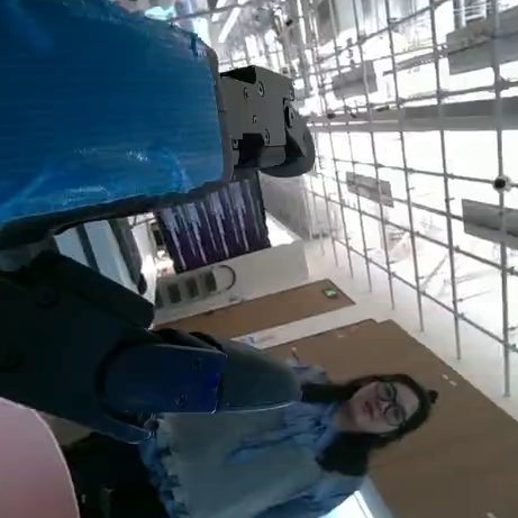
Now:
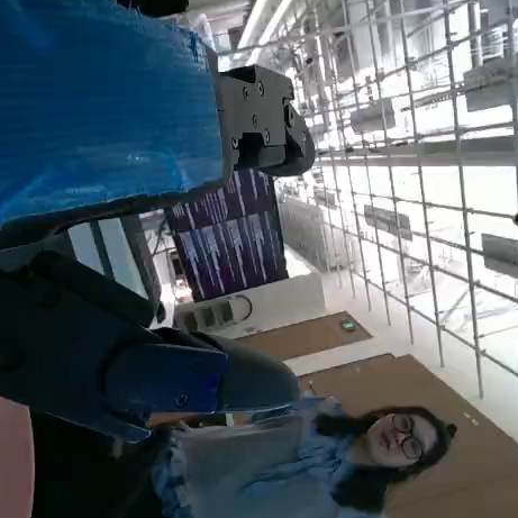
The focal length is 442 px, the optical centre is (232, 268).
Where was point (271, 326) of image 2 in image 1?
[254, 295]
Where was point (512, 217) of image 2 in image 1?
[492, 182]
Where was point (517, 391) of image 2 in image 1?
[493, 352]
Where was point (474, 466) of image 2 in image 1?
[452, 425]
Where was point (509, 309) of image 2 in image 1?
[487, 273]
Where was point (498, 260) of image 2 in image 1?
[478, 225]
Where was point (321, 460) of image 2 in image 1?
[307, 427]
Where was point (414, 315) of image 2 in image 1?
[395, 281]
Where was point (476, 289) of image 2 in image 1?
[456, 254]
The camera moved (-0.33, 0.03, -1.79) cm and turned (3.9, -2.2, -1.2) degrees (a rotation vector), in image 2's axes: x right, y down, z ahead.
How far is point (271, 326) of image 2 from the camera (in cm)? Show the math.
Match in image 1: (254, 295)
Lens distortion: small
Without the rotation = (254, 295) rotated by (-3.9, 2.2, 1.2) degrees = (270, 326)
Shift in x = 270 - 271 = -1 px, too small to triangulate
Depth: about 484.1 cm
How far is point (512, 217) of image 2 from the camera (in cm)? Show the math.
Match in image 1: (492, 182)
Lens distortion: small
Without the rotation = (492, 182) rotated by (-3.9, 2.2, 1.2) degrees = (514, 217)
Shift in x = 514 - 512 = 2 px, too small to triangulate
Depth: about 294.7 cm
